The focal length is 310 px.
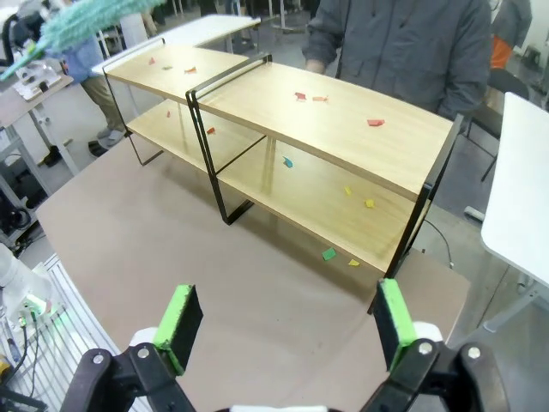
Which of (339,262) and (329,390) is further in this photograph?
(339,262)

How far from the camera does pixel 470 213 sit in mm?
1626

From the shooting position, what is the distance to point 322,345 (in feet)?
1.799

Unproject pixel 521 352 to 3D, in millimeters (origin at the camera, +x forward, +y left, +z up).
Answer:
(1027, -1167, -666)

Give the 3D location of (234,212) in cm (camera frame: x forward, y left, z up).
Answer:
(77.4, 10.2, -0.1)

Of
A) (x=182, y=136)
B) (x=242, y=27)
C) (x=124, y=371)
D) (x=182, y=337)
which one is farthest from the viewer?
(x=242, y=27)

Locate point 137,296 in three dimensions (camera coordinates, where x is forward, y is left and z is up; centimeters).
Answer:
(64.2, 31.3, -19.2)

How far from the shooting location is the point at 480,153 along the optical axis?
80.35 inches

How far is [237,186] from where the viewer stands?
0.618 metres

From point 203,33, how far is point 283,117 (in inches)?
73.29

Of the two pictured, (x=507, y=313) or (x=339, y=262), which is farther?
(x=507, y=313)

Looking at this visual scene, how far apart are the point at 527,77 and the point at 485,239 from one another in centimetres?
401.1

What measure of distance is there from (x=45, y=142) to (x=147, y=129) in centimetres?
243.6

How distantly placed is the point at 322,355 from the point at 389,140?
39.7 centimetres

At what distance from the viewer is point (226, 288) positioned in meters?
0.645

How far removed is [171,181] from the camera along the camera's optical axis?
877 mm

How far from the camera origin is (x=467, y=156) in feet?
6.643

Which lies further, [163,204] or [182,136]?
[163,204]

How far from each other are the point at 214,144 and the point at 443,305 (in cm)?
63.2

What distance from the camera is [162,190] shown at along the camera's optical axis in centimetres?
85.9

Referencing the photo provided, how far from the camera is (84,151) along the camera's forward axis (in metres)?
2.471

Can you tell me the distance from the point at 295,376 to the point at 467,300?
1170 millimetres

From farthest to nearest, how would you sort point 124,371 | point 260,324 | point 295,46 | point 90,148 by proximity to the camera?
1. point 295,46
2. point 90,148
3. point 260,324
4. point 124,371
